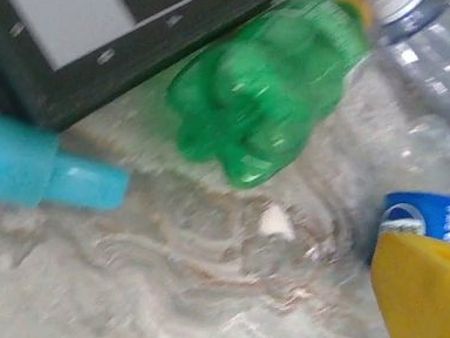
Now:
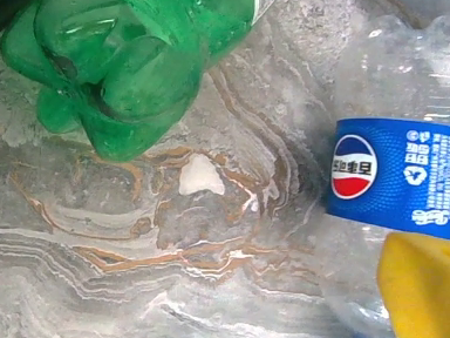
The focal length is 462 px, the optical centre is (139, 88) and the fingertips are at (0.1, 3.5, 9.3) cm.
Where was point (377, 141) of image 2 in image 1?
[423, 210]
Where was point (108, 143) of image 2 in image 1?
[243, 172]
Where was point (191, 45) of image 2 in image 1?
[305, 111]
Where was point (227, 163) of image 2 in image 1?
[297, 215]
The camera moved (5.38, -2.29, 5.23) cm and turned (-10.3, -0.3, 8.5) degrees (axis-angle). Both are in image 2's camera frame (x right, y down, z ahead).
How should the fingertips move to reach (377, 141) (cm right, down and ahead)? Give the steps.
In image 1: (423, 210)
Lens distortion: small
Corrected for the turn = (423, 210) rotated by (10.3, 0.3, -8.5) degrees = (428, 83)
Parallax in y = 83 − 141 = -58 px
Pixels from centre = 83 − 88 = -5 px
Depth = (focal length × move down − pixels from centre × move ahead) / parallax = (462 × (-2.29) − (-5) × 5.23) / (-58) = (-1057.98 − (-26.15)) / (-58) = -1031.83 / (-58) = 17.8 cm
Right of the camera = (x − centre x) × depth / focal length = (377 − 139) × 17.8 / 462 = 9.2 cm
Down from the camera = (y − centre y) × depth / focal length = (141 − 88) × 17.8 / 462 = 2.0 cm
Offset = (right, down, depth) − fingertips = (9.2, 2.0, 17.8) − (0.1, 3.5, 9.3) = (9.1, -1.5, 8.5) cm
Between the fingers? no
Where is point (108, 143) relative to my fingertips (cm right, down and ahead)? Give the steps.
In image 1: (243, 172)
Lens distortion: small
Corrected for the turn = (243, 172) rotated by (10.3, 0.3, -8.5) degrees = (249, 72)
Parallax in x = 249 − 108 = 141 px
Pixels from centre = 249 − 139 = 110 px
Depth = (focal length × move right − pixels from centre × move ahead) / parallax = (462 × 5.38 − 110 × 5.23) / 141 = (2485.56 − 575.3) / 141 = 1910.26 / 141 = 13.5 cm
Right of the camera = (x − centre x) × depth / focal length = (108 − 139) × 13.5 / 462 = -0.9 cm
Down from the camera = (y − centre y) × depth / focal length = (143 − 88) × 13.5 / 462 = 1.6 cm
Offset = (right, down, depth) − fingertips = (-0.9, 1.6, 13.5) − (0.1, 3.5, 9.3) = (-1.0, -1.9, 4.2) cm
Between the fingers? no
